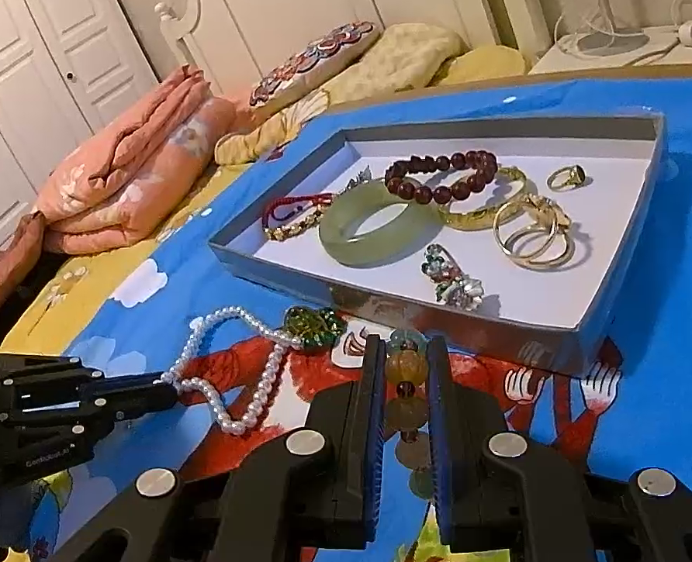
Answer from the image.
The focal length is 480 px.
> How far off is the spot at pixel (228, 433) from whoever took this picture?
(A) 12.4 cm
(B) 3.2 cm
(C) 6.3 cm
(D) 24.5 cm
D
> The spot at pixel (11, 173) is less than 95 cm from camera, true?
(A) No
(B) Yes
A
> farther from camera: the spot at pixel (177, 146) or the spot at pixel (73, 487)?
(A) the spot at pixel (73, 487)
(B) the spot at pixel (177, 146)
B
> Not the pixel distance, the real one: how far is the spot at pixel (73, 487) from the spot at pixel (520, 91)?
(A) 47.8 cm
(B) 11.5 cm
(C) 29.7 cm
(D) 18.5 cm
A
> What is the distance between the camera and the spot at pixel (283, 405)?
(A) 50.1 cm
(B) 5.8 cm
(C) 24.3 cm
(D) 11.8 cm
C
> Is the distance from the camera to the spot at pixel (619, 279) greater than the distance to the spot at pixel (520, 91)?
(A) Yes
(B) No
B
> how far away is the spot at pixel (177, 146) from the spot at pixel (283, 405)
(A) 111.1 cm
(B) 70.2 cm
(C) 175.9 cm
A
